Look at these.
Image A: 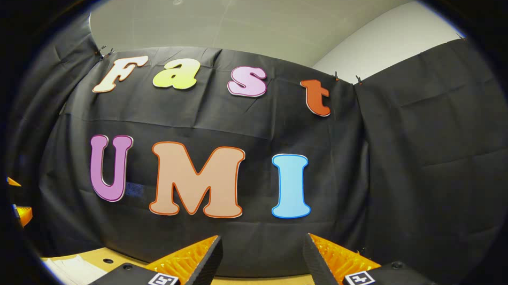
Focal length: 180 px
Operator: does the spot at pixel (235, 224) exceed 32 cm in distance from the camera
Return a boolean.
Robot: true
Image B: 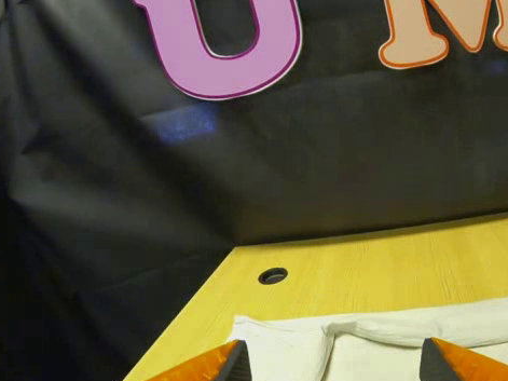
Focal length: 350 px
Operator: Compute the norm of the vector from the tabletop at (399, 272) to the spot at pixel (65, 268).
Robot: Just about 73.0 cm.
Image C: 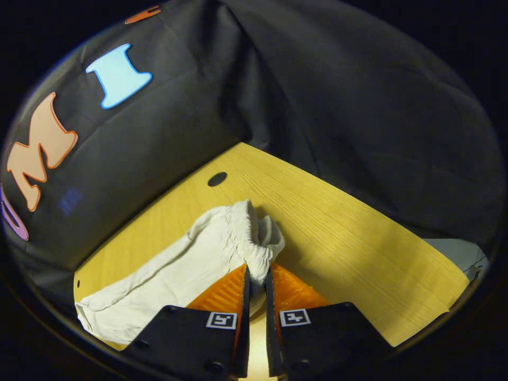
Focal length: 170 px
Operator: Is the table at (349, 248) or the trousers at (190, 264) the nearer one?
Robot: The table is nearer.
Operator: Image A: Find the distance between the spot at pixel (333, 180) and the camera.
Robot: Approximately 71.7 cm.
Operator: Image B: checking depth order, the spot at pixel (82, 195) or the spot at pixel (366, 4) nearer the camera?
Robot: The nearer one is the spot at pixel (366, 4).
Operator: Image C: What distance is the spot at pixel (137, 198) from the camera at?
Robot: I'd estimate 44.8 cm.
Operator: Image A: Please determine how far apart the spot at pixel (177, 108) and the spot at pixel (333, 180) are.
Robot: Just about 79.0 cm.
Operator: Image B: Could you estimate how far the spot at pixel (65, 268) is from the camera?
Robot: Roughly 72.8 cm.
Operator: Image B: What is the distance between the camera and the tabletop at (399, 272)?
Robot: About 45.5 cm.
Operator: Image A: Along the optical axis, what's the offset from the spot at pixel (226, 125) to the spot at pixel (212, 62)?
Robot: The spot at pixel (212, 62) is farther by 11.3 cm.
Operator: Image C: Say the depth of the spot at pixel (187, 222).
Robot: That's 32.9 cm.
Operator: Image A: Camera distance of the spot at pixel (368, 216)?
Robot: I'd say 68.9 cm.
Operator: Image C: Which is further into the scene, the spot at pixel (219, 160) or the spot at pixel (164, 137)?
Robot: That's the spot at pixel (219, 160).
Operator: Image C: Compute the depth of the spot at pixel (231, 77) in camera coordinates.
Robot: Maybe 41.0 cm.
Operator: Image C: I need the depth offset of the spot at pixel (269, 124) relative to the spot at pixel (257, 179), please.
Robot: About 19.9 cm further away.
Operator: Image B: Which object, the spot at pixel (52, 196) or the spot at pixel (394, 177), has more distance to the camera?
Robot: The spot at pixel (52, 196), by depth.
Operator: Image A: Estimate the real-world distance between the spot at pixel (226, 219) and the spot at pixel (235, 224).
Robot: Around 4.3 cm, point to point.
